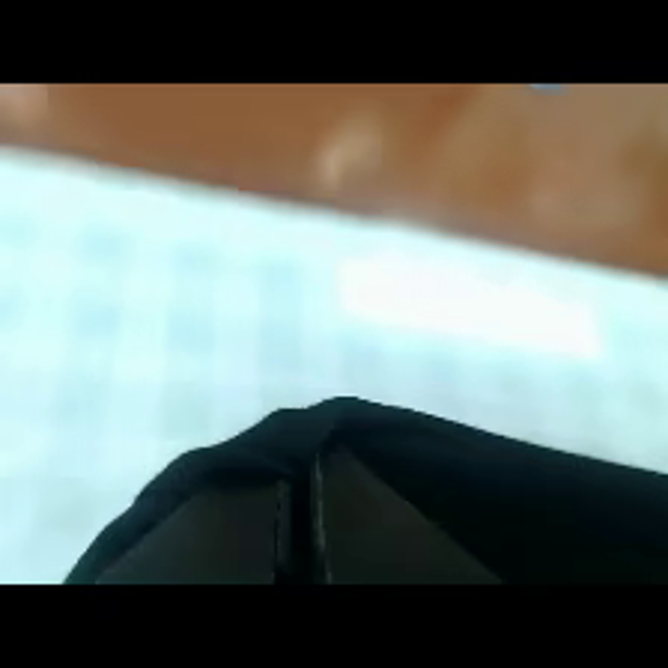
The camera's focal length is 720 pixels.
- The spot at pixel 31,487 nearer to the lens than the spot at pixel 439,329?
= yes
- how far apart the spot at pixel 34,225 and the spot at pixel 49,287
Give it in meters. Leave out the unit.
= 0.063
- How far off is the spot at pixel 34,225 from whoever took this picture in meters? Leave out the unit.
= 0.586
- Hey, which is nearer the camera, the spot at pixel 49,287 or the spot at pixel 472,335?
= spot at pixel 49,287
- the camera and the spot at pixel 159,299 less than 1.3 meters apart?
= yes
